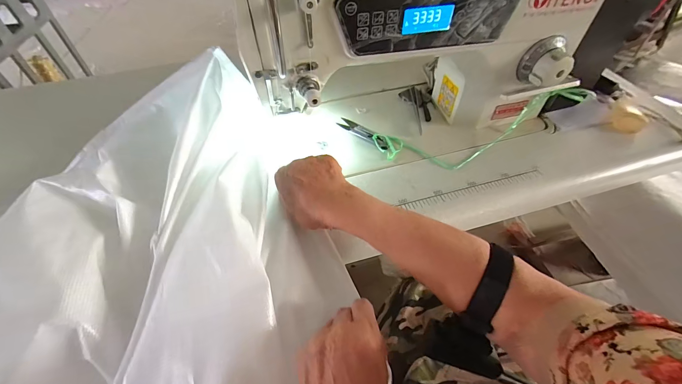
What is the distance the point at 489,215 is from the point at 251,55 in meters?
0.339

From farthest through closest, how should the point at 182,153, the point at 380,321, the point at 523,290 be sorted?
the point at 380,321
the point at 182,153
the point at 523,290

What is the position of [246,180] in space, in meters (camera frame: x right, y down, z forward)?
(-0.107, -0.013, 0.352)

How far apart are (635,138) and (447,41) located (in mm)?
316

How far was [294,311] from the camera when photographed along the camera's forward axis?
0.999ft

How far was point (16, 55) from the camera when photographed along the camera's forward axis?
125.7 centimetres

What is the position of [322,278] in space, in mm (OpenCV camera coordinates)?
(-20, 89, 321)

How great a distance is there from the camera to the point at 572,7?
1.176 feet

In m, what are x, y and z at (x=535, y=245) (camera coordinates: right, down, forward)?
(0.648, 0.177, 1.038)

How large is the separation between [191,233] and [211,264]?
0.044m

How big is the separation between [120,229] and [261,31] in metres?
0.247

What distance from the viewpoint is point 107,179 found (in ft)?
1.127

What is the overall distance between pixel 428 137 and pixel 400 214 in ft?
0.674

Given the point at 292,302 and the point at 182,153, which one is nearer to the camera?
the point at 292,302

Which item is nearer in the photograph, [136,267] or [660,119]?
[136,267]

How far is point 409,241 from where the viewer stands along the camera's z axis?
11.33 inches

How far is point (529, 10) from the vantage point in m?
0.351

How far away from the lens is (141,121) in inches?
17.07

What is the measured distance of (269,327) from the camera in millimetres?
264

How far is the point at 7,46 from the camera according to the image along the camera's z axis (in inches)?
49.21

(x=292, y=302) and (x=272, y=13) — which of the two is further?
(x=292, y=302)

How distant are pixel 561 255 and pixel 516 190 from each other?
2.496 ft

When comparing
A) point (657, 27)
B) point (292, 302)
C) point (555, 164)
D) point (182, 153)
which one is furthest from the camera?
point (657, 27)
